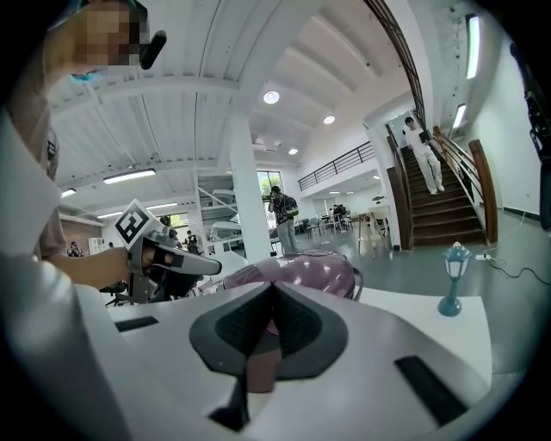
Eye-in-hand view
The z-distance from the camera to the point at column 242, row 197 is 57.0 inches.
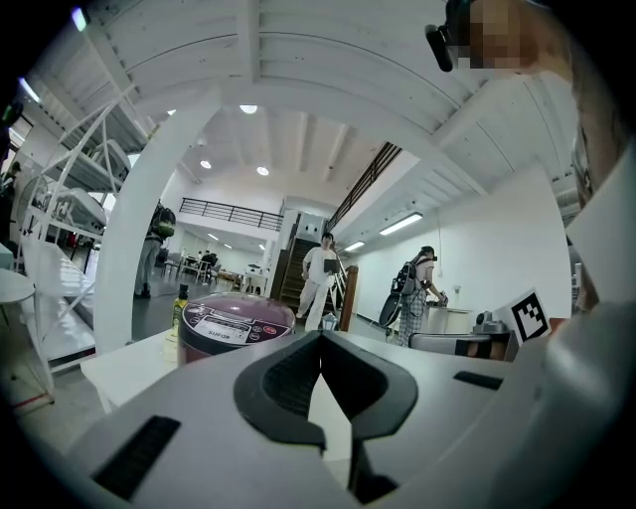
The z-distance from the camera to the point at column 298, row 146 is 220.9 inches.
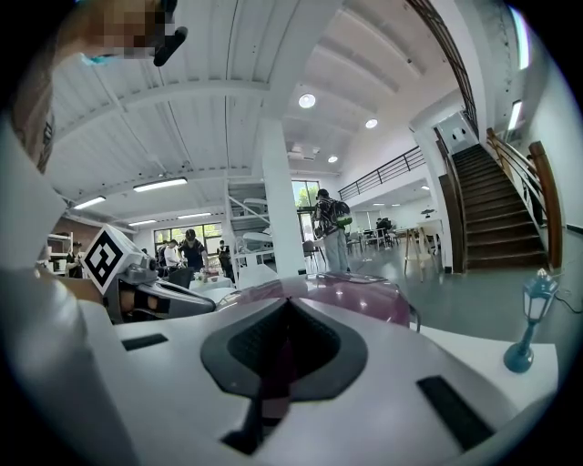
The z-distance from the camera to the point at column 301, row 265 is 55.0 inches.
